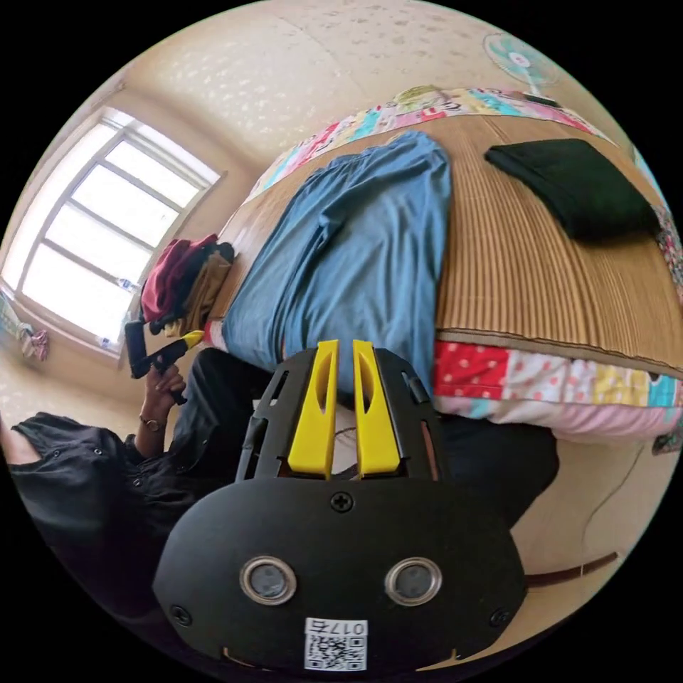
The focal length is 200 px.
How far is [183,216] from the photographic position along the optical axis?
112.1cm

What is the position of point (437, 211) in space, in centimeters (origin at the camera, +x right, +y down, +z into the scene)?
(13.3, -19.2, 22.2)

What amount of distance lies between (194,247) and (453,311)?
0.73 meters

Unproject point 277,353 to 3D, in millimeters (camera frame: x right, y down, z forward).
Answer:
(-109, 8, 328)

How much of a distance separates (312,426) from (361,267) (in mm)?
252

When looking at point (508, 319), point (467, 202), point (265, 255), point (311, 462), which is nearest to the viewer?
point (311, 462)

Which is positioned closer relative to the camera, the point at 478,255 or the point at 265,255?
the point at 478,255

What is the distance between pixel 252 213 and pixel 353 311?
0.91 metres

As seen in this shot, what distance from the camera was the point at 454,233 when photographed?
0.685 ft

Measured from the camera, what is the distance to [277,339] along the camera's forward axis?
322mm

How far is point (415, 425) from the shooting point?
7.0 centimetres

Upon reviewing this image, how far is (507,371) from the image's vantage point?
5.73 inches

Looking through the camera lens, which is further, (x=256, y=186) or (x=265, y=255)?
(x=256, y=186)

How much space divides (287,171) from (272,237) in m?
0.73

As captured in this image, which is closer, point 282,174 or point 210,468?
point 210,468

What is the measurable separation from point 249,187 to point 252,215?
4.031 feet

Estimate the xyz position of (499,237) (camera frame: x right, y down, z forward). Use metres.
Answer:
(0.193, -0.136, 0.175)

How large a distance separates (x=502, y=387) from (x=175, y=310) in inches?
29.90

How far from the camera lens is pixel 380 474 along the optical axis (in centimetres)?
5.8

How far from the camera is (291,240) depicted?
0.41m

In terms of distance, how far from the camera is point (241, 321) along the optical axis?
1.285ft

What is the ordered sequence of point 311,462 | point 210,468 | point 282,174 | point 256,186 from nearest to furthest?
point 311,462 → point 210,468 → point 282,174 → point 256,186

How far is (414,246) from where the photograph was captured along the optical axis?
0.764 feet
